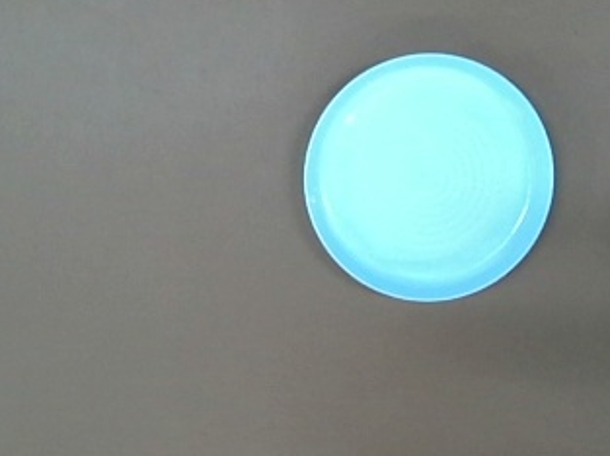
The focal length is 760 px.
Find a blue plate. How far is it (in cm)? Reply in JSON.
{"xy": [429, 154], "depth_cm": 57.5}
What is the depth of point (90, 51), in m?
0.589
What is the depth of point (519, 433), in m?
0.607
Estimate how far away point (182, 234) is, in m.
0.603
